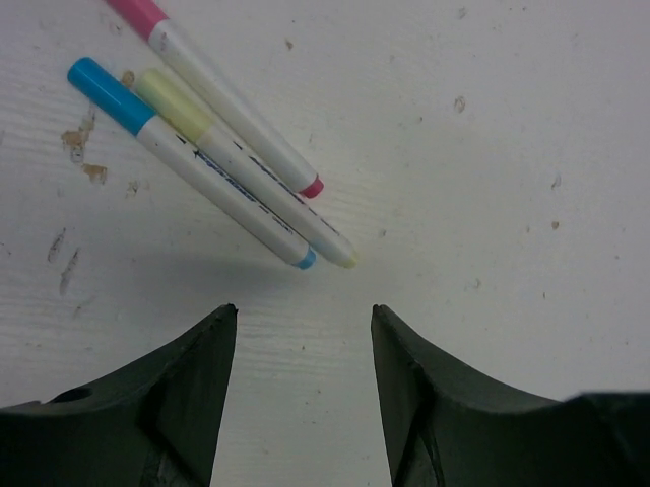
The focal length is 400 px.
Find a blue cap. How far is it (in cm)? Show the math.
Location: (105, 94)
Edge pixels: (99, 107), (119, 82)
Size in pixels = sqrt((119 - 99)^2 + (107 - 82)^2) = 32 px
Actual size ≈ 1.2 cm
Depth = focal length * actual size / size in pixels = 400 * 1.2 / 32 = 15.0 cm
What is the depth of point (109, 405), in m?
0.062
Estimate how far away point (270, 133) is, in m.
0.180
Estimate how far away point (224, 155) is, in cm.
17.3
